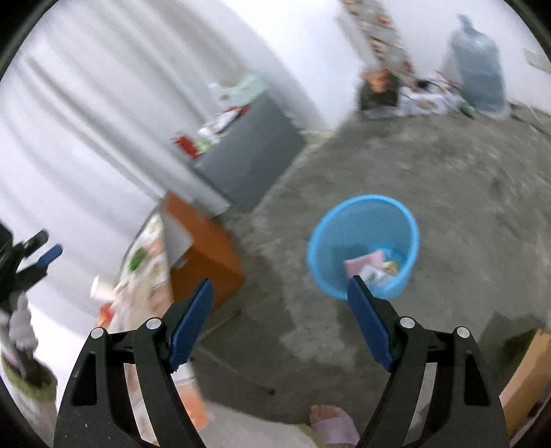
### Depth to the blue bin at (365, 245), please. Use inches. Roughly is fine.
Looks like 23 inches.

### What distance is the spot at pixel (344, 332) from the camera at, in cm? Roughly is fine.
53 centimetres or so.

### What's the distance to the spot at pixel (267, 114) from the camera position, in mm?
About 1004 millimetres.

